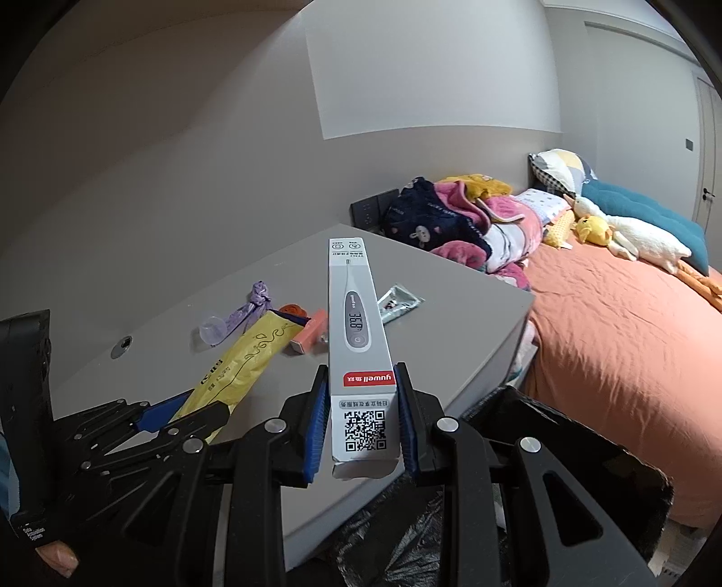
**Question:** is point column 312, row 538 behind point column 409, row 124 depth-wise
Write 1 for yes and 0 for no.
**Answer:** 0

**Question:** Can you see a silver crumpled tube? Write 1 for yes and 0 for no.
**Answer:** 1

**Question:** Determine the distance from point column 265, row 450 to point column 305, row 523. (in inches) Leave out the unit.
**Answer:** 7.2

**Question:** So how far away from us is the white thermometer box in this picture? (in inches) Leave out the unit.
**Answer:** 5.2

